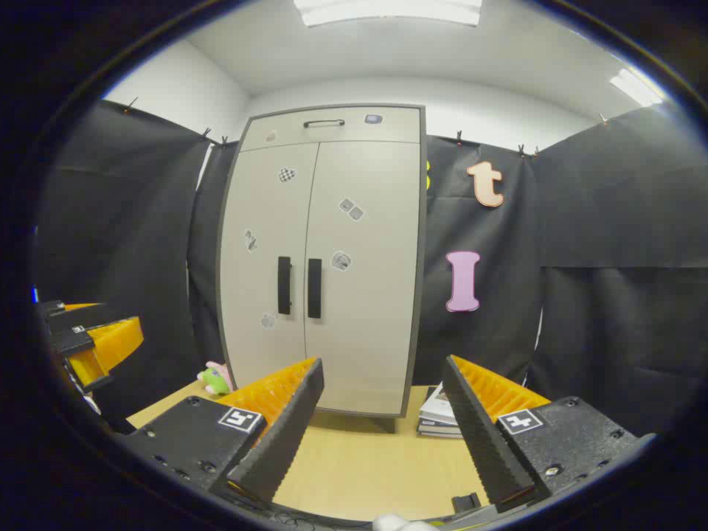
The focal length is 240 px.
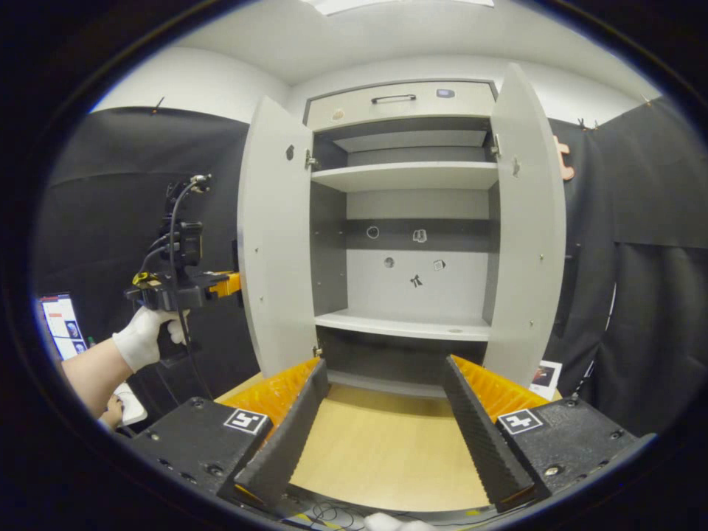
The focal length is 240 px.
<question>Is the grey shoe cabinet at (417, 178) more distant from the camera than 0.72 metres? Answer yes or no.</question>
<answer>No.</answer>
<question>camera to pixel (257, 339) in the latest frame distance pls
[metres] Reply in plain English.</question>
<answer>0.419 metres or so.</answer>
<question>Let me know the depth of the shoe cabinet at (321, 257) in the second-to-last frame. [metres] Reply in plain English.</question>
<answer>0.528 metres or so.</answer>
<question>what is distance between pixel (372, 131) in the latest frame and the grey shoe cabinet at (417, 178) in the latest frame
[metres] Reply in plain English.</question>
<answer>Roughly 0.212 metres in a straight line.</answer>
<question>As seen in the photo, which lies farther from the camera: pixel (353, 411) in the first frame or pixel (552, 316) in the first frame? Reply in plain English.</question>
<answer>It's pixel (552, 316) in the first frame.</answer>
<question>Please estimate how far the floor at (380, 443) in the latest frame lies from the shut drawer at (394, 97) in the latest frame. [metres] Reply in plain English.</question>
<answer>Roughly 1.083 metres in a straight line.</answer>
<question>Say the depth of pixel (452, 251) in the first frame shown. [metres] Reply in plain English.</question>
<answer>Maybe 0.998 metres.</answer>
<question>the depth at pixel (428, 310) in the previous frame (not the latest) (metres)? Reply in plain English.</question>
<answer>Close to 1.007 metres.</answer>
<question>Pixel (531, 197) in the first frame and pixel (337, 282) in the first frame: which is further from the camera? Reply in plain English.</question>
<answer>Pixel (531, 197) in the first frame is the more distant one.</answer>
